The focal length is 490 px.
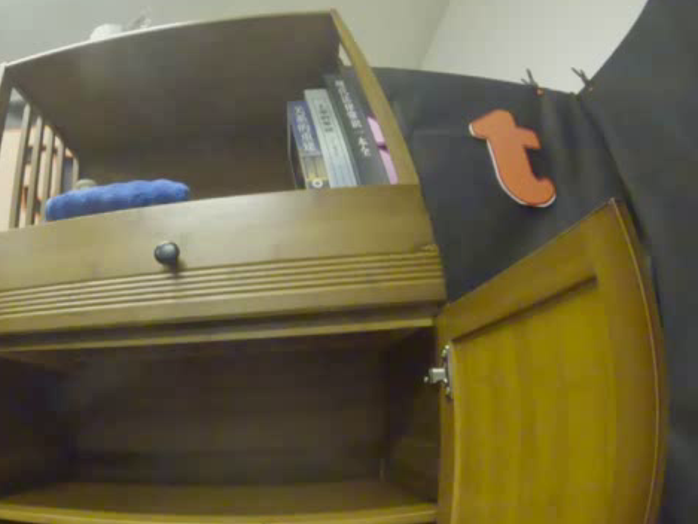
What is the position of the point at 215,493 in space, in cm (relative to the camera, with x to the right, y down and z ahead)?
(-17.1, 37.9, 60.0)

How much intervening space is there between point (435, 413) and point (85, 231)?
1.507 ft

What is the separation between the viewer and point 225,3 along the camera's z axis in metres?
1.96

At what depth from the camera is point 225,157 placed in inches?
39.48

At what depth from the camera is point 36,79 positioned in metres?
0.71

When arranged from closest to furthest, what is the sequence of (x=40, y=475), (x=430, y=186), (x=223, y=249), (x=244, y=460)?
(x=223, y=249) < (x=40, y=475) < (x=244, y=460) < (x=430, y=186)

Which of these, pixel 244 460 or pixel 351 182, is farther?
pixel 244 460

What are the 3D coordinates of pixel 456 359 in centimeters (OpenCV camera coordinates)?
(10.9, 9.8, 45.4)

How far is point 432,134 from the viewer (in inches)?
43.35

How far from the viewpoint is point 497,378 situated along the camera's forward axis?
37.0 centimetres

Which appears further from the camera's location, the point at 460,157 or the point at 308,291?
the point at 460,157

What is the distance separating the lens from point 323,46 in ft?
2.71

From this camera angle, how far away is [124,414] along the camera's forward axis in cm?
74.9

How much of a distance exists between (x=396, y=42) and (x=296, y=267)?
248.8 centimetres

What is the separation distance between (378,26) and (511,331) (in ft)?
8.18

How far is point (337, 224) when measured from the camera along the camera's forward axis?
0.51 meters

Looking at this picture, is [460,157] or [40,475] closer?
[40,475]

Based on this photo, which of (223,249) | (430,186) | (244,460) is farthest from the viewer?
(430,186)

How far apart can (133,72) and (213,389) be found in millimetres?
691

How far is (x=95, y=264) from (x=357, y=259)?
0.28 m

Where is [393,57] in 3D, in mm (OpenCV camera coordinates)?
(386, -1323, 2605)

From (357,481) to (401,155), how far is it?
1.826 ft

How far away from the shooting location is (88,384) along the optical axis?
2.457ft
